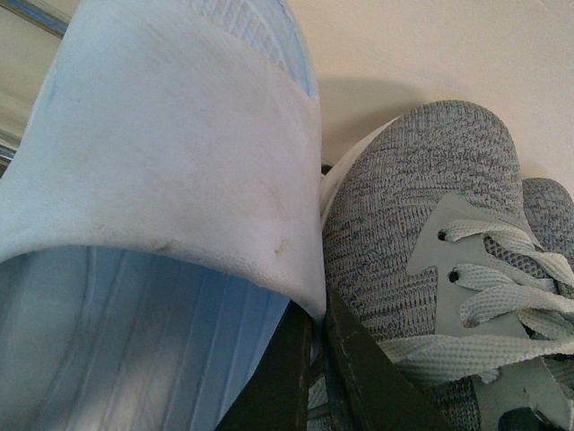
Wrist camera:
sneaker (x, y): <422, 206>
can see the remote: no
